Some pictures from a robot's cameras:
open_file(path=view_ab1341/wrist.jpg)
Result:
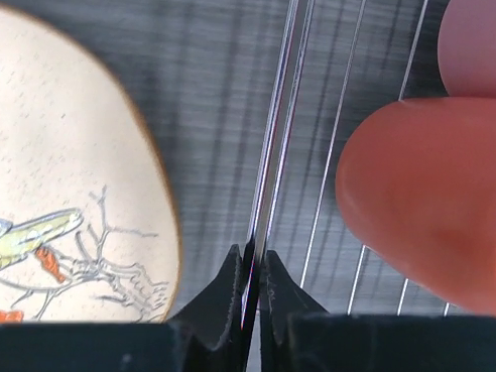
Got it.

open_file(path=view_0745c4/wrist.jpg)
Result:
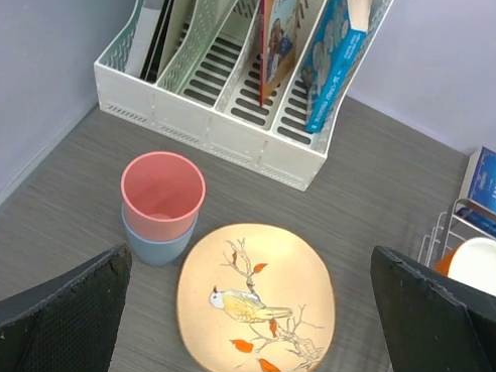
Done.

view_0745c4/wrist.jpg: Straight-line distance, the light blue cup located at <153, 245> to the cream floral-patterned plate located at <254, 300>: 6 inches.
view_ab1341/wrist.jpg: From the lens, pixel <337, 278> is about 9 inches away.
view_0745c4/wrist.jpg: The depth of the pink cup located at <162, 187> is 17 inches.
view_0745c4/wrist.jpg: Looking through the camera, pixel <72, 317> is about 4 inches away.
